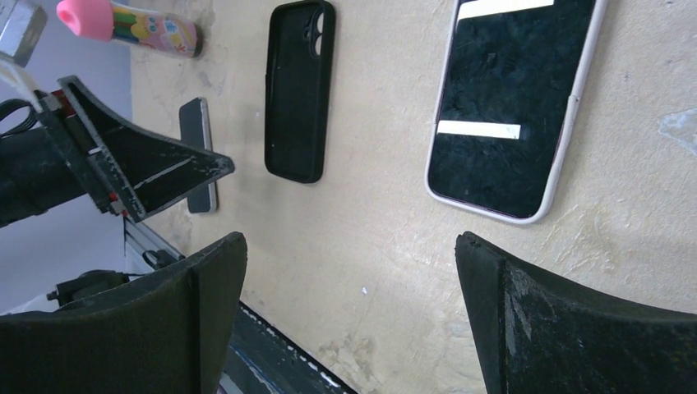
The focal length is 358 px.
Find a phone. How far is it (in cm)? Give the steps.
Location: (514, 107)
Edges: (439, 87), (575, 115)
Size in pixels = √((575 − 439)² + (115 − 87)²) = 139 px
Actual size ≈ 7.5 cm
Distance = focal length × actual size ÷ size in pixels = 358 × 7.5 ÷ 139 = 19.3 cm
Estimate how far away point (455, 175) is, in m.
0.215
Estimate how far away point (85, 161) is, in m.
0.248
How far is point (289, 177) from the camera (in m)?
0.333
